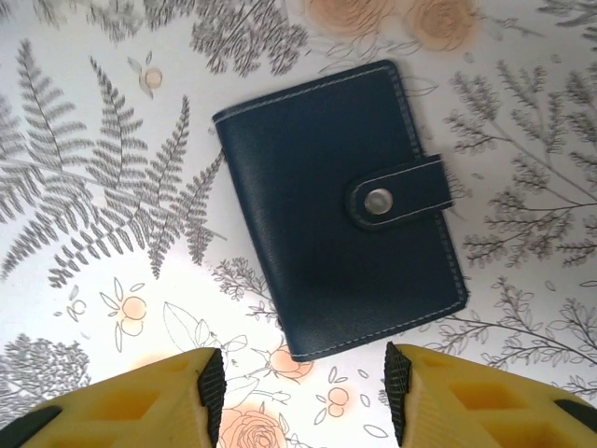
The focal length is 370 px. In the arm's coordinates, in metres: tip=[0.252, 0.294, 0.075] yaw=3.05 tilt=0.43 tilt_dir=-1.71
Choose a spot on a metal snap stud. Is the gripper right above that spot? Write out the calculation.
Metal snap stud: pixel (378, 201)
Going straight down, the gripper lands at: (301, 312)
Error right in the image ≈ 0.030 m
Error up in the image ≈ 0.044 m
Image right, in the arm's axes = (cos(yaw), sin(yaw)) = (cos(3.05), sin(3.05)) = (-0.996, 0.091)
Image up, in the arm's axes = (-sin(yaw), cos(yaw)) = (-0.091, -0.996)
Move = error right × image right + error up × image up = 0.030 × (-0.996, 0.091) + 0.044 × (-0.091, -0.996) = (-0.034, -0.041) m
Target = tip + move = (0.252, 0.294) + (-0.034, -0.041) = (0.218, 0.253) m
Length of the move = √((-0.034)² + (-0.041)²) = 0.053 m
Lined up (within 0.02 m)? 0.053 ≥ 0.02, so no
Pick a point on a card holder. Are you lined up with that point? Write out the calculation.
Card holder: pixel (342, 195)
Going straight down, the gripper lands at: (301, 312)
Error right in the image ≈ 0.017 m
Error up in the image ≈ 0.047 m
Image right, in the arm's axes = (cos(yaw), sin(yaw)) = (cos(3.05), sin(3.05)) = (-0.996, 0.091)
Image up, in the arm's axes = (-sin(yaw), cos(yaw)) = (-0.091, -0.996)
Move = error right × image right + error up × image up = 0.017 × (-0.996, 0.091) + 0.047 × (-0.091, -0.996) = (-0.021, -0.045) m
Target = tip + move = (0.252, 0.294) + (-0.021, -0.045) = (0.231, 0.249) m
Length of the move = √((-0.021)² + (-0.045)²) = 0.050 m
Lined up (within 0.02 m)? 0.050 ≥ 0.02, so no
